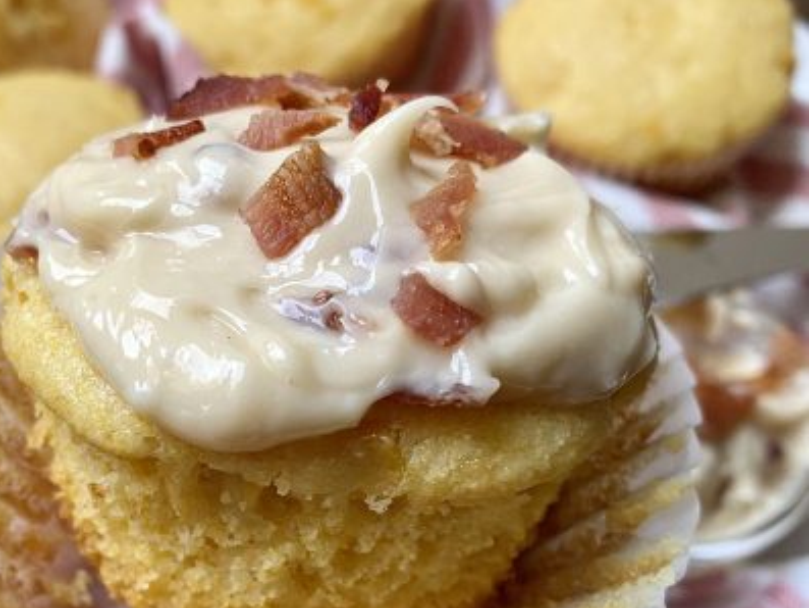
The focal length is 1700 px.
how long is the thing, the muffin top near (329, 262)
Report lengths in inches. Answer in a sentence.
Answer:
The maximum extent of the muffin top near (329, 262) is roughly 2.7 inches.
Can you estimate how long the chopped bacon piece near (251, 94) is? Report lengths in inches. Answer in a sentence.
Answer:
Tip to tip, the chopped bacon piece near (251, 94) measures about 0.8 inches.
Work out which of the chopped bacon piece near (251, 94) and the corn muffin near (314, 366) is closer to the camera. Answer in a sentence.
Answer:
Of the chopped bacon piece near (251, 94) and the corn muffin near (314, 366), the camera is closer to the corn muffin.
